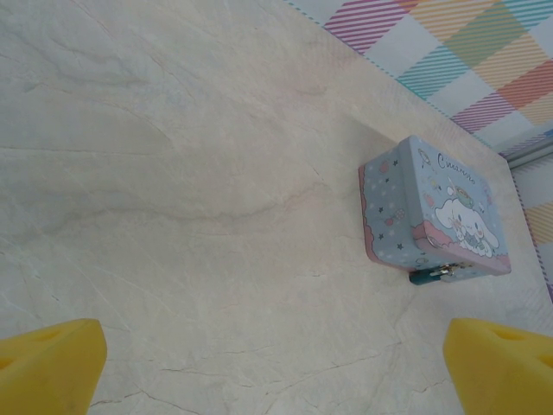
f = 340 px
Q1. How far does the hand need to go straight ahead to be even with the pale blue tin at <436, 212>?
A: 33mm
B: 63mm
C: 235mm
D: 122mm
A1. C

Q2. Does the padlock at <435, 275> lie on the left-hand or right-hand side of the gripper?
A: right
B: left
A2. A

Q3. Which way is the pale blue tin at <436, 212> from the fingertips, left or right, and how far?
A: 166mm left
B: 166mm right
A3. B

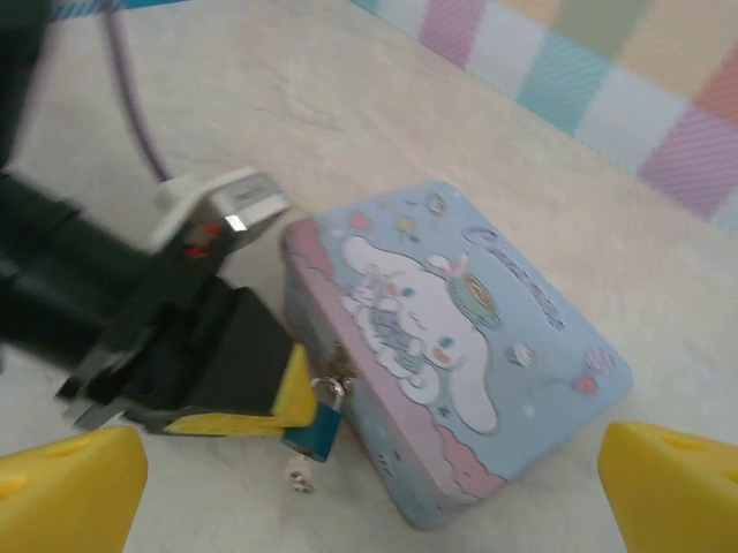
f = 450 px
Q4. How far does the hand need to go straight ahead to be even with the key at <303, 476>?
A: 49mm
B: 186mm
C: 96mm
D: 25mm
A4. C

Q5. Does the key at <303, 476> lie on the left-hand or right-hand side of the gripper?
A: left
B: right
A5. A

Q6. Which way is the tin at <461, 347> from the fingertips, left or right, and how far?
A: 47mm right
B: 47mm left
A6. A

